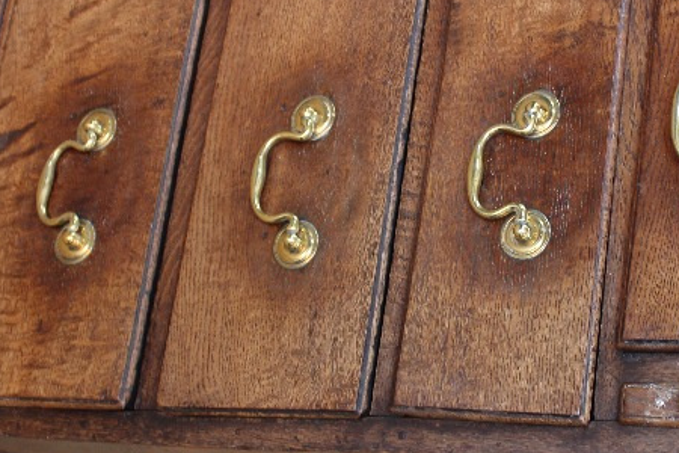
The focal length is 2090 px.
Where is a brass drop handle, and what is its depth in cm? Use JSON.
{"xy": [290, 224], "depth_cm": 129.2}
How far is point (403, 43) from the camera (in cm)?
131.4
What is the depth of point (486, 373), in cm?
121.5
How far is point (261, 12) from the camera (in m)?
1.380
